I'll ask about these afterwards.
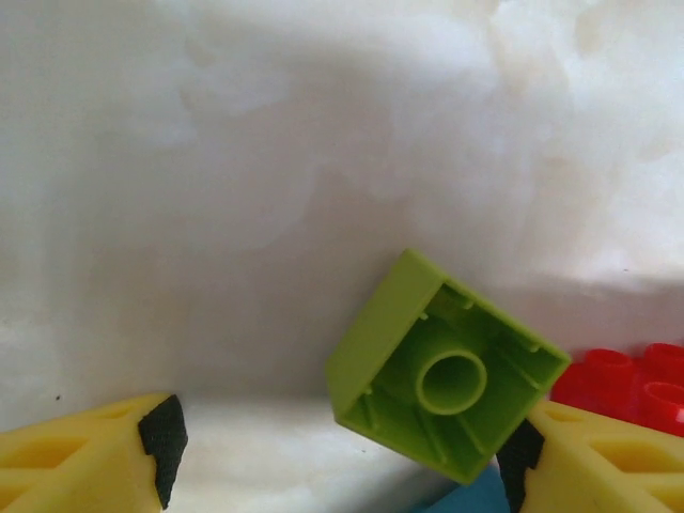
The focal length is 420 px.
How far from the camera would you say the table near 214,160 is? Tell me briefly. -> That's 0.080 m.
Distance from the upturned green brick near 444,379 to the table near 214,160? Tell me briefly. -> Roughly 0.061 m.
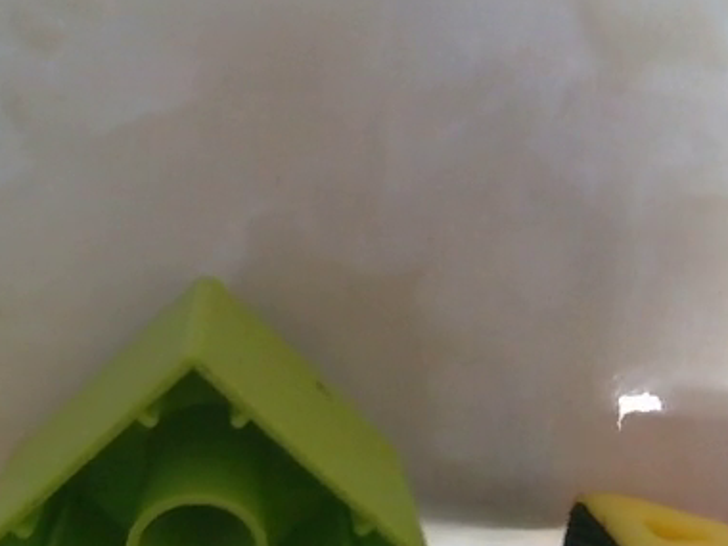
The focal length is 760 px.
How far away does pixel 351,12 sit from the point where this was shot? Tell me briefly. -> It's roughly 0.076 m from the lens.
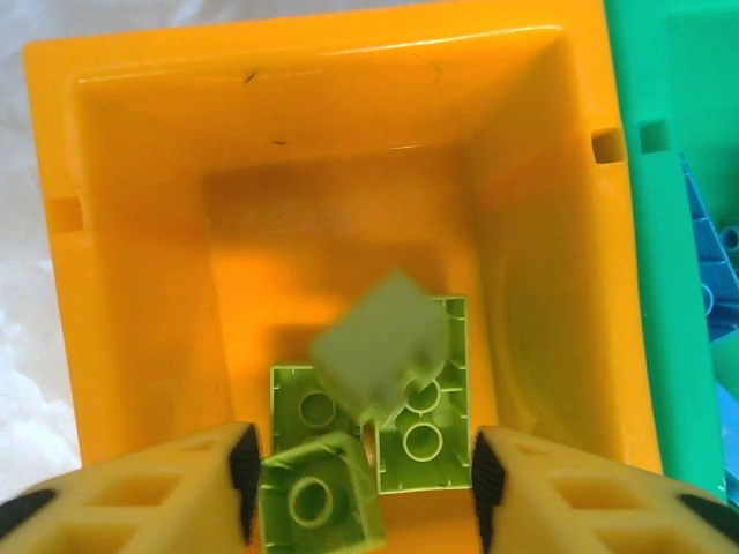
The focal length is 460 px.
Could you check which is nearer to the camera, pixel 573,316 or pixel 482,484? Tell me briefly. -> Pixel 482,484, I think.
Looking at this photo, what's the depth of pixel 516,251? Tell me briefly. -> Estimated at 0.144 m.
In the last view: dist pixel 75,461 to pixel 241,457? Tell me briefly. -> Approximately 0.126 m.
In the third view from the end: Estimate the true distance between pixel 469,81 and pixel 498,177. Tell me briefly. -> Straight line: 0.020 m.
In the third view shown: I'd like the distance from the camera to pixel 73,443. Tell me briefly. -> It's 0.167 m away.
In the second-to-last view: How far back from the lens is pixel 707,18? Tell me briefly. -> 0.081 m, roughly.
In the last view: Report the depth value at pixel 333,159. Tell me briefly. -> The depth is 0.167 m.
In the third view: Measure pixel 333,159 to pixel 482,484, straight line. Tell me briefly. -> approx 0.120 m
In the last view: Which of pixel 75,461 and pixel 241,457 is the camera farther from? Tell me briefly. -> Pixel 75,461 lies farther out.
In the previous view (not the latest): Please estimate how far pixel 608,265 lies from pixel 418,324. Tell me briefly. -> roughly 0.023 m
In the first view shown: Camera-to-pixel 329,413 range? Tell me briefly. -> I'd say 0.099 m.
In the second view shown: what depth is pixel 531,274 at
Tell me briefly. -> It's 0.089 m away.
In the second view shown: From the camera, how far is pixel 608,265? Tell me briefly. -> It's about 0.090 m away.
